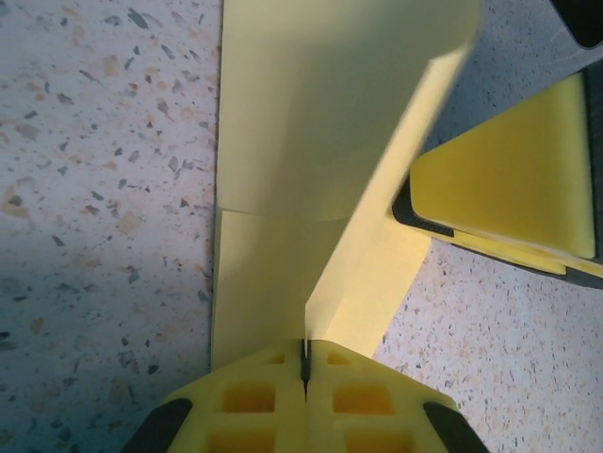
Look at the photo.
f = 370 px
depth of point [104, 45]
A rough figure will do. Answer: Roughly 8 centimeters.
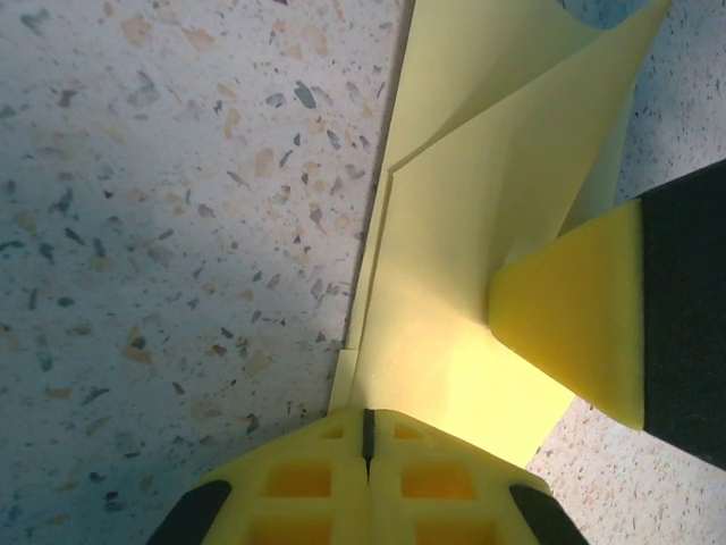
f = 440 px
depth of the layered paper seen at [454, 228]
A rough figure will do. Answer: Roughly 10 centimeters.
